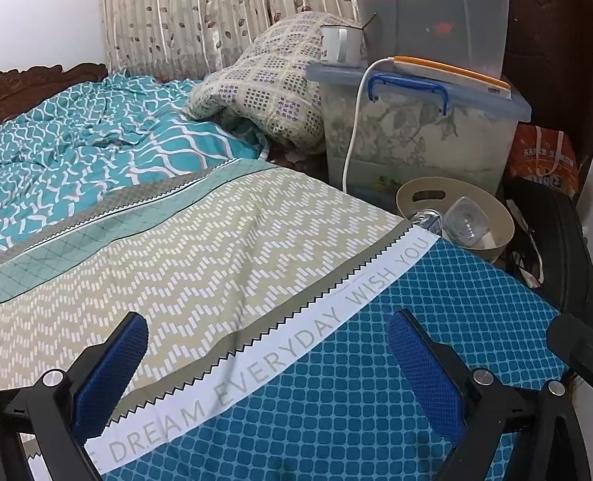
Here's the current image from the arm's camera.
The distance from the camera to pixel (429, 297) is 0.30m.
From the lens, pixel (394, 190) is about 0.63m away.
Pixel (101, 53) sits 1.64m from the camera.
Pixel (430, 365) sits 0.08m from the camera.
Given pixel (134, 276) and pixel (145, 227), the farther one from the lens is pixel (145, 227).
